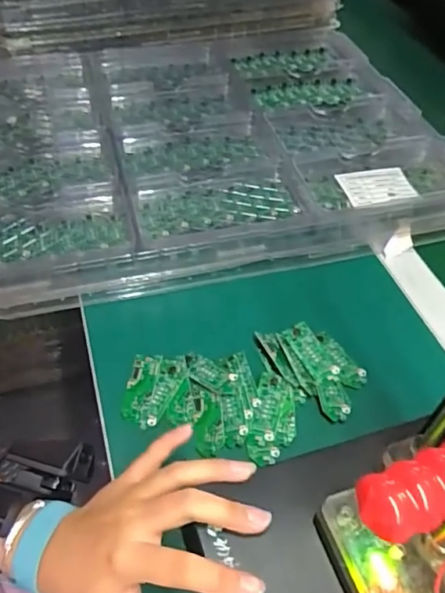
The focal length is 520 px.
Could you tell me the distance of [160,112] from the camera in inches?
24.99

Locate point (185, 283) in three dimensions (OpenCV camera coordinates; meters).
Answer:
(-0.035, -0.012, 0.492)

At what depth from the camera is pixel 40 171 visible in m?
0.55

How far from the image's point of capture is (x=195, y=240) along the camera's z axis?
473 mm

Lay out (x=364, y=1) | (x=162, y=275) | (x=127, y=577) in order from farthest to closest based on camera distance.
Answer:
1. (x=364, y=1)
2. (x=162, y=275)
3. (x=127, y=577)

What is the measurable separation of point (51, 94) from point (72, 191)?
0.23 m

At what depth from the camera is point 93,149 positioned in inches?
22.59

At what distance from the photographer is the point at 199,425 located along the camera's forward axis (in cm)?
40.1

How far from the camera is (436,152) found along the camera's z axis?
59.7cm

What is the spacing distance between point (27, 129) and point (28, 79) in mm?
128

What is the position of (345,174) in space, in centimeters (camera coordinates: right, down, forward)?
(13.3, -13.3, 56.9)

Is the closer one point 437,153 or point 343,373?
point 343,373

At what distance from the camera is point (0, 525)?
344mm

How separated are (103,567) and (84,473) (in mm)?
97

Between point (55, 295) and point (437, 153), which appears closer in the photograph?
point (55, 295)

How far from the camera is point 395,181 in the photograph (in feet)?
1.87

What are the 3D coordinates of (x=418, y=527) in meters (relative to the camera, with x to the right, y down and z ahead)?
(0.055, 0.065, 0.150)

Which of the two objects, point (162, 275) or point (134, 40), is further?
point (134, 40)

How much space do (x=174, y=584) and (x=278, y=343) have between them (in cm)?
21.2

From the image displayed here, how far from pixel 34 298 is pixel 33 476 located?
15.2 cm

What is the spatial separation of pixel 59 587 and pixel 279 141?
48.3cm

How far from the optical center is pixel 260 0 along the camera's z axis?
796mm

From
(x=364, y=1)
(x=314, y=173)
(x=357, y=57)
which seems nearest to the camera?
(x=314, y=173)
